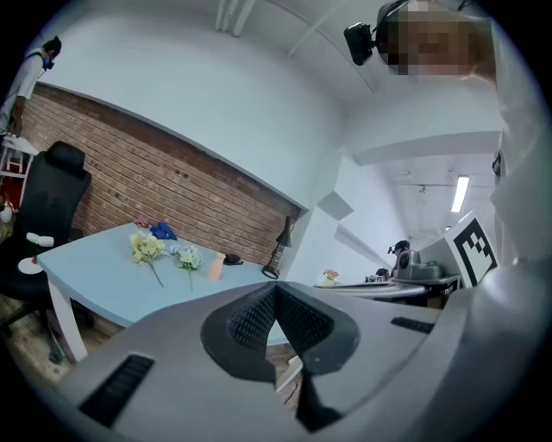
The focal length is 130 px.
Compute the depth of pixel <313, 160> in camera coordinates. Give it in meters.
1.21 meters
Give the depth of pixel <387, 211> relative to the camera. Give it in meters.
2.23 meters
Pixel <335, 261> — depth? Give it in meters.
1.73 meters
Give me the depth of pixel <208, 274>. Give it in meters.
0.59 meters
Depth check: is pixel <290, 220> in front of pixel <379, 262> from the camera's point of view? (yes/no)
yes
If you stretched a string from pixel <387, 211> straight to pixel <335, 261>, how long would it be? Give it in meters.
1.77 meters
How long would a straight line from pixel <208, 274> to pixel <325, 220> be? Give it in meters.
1.11 meters
